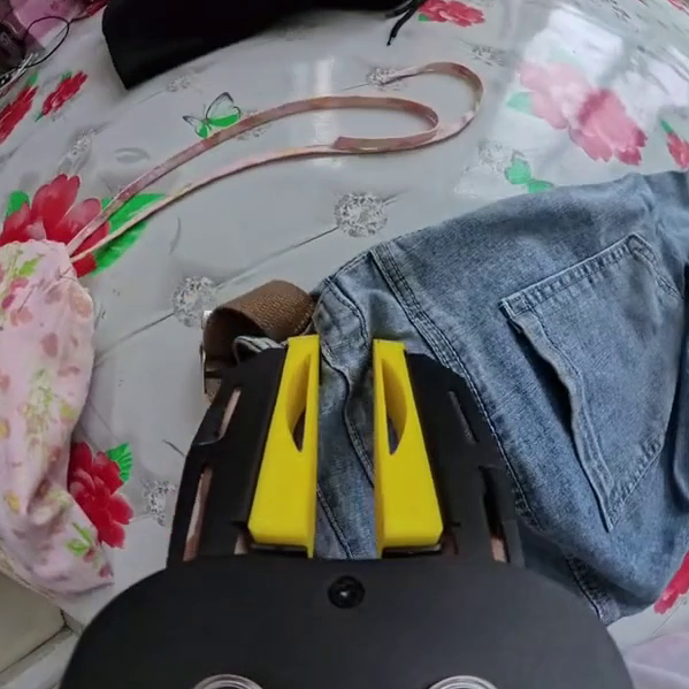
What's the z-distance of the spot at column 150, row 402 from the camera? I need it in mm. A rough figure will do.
I'd say 287 mm.
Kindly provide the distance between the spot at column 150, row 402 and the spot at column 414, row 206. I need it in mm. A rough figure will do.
Estimated: 324 mm.
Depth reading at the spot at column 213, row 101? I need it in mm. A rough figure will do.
About 328 mm.
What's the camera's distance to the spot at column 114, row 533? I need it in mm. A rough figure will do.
The camera is 270 mm from the spot at column 114, row 533.
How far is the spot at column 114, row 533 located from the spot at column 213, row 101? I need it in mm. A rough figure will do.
They're about 524 mm apart.
